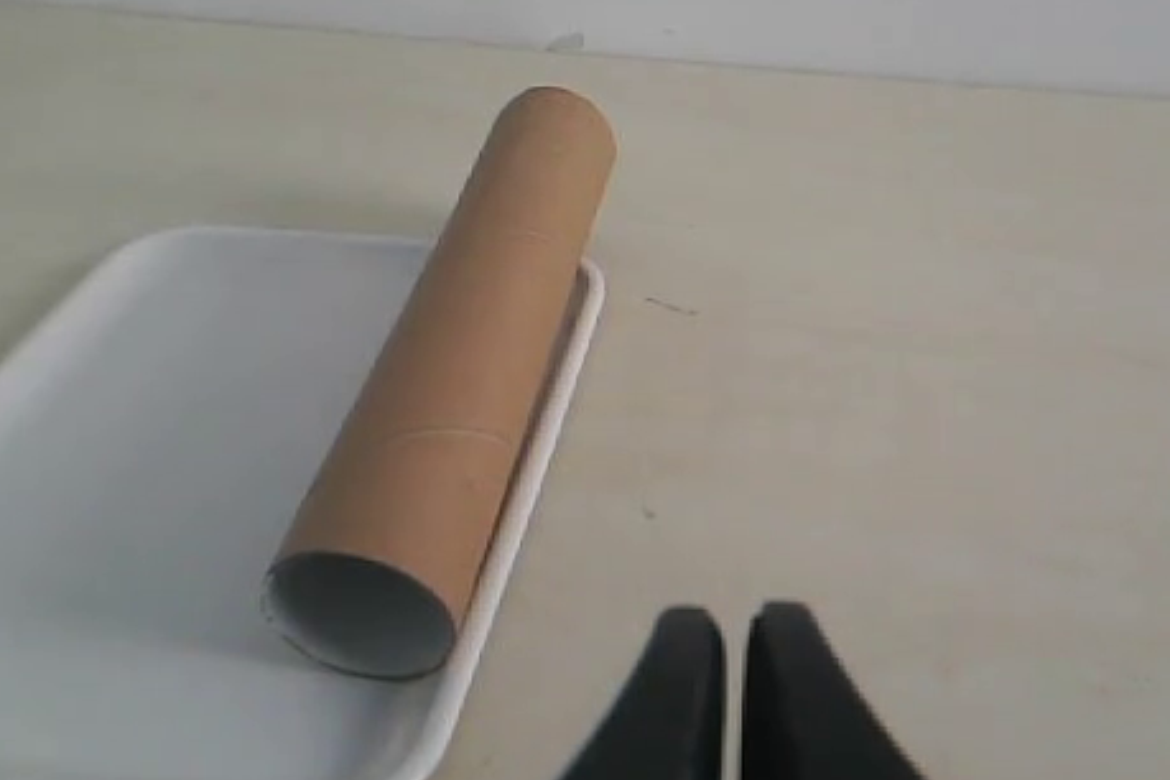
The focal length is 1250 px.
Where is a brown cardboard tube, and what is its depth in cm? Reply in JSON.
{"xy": [396, 488], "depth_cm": 32.9}
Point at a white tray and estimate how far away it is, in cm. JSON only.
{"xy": [123, 475], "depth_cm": 40.3}
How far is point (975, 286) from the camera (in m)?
0.50
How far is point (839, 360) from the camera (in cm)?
45.8
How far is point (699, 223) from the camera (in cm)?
54.3
